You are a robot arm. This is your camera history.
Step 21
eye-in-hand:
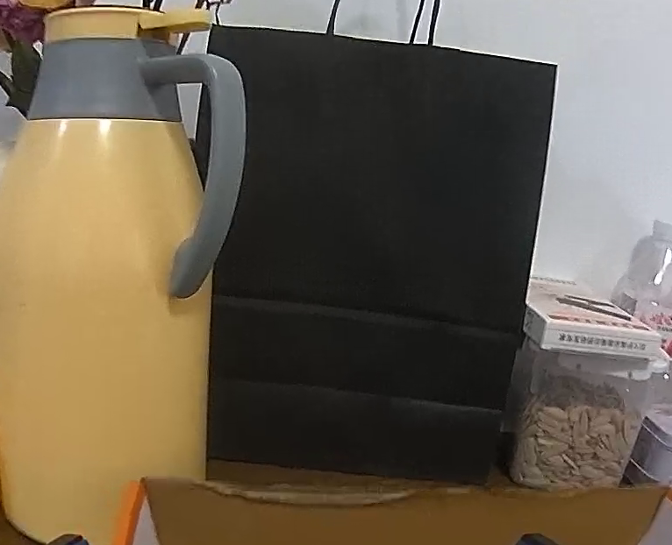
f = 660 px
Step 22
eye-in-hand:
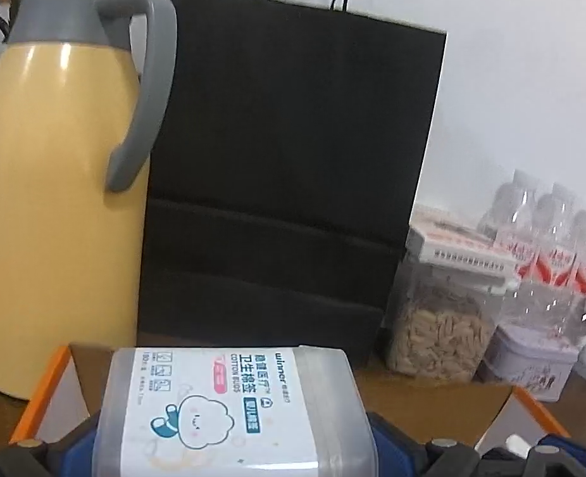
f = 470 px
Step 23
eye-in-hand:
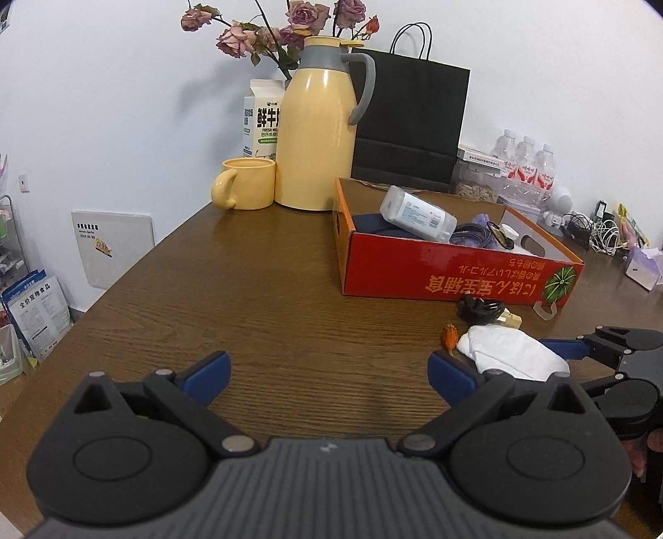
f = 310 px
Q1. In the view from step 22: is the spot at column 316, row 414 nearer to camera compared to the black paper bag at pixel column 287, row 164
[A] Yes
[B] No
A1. [A] Yes

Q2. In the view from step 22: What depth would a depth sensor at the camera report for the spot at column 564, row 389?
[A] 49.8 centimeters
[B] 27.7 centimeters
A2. [A] 49.8 centimeters

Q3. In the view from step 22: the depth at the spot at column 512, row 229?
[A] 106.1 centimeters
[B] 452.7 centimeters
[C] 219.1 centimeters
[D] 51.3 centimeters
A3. [D] 51.3 centimeters

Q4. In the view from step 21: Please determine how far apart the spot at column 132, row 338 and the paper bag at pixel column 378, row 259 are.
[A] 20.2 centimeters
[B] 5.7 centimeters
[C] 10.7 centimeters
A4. [A] 20.2 centimeters

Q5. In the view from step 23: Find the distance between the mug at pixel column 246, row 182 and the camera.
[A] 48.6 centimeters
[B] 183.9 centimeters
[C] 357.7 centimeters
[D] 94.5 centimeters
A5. [A] 48.6 centimeters

